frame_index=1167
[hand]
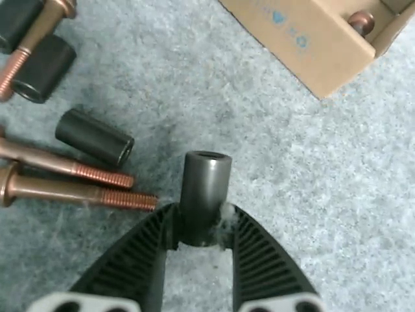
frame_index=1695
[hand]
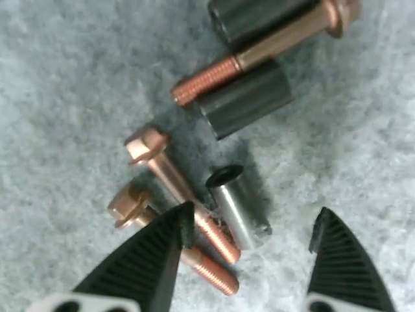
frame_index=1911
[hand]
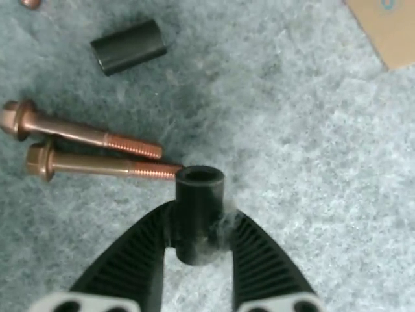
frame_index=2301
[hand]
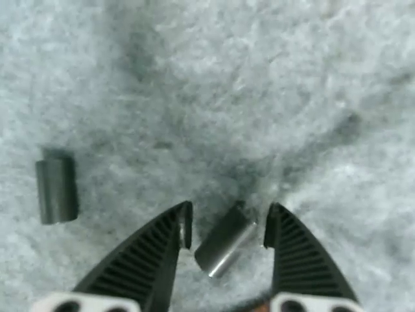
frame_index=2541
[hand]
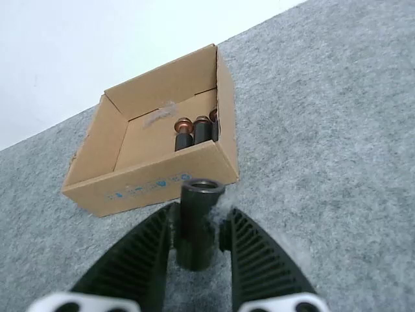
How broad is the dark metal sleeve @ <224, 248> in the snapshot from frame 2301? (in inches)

0.6 in

